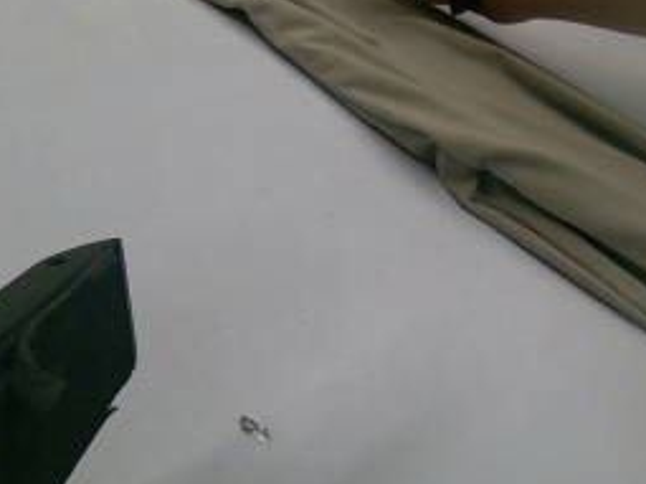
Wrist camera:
How far does the camera sit from the spot at pixel (487, 452)?
Answer:
14.4 centimeters.
From the camera's point of view, which is nearer: the spot at pixel (312, 464) or the spot at pixel (214, 254)?
Answer:
The spot at pixel (312, 464).
If I drew a straight line from the spot at pixel (312, 464) to the spot at pixel (214, 254), how long would it be?
Answer:
7.5 centimeters.
Depth to the spot at pixel (188, 3), please.
Answer:
32.5 centimeters.
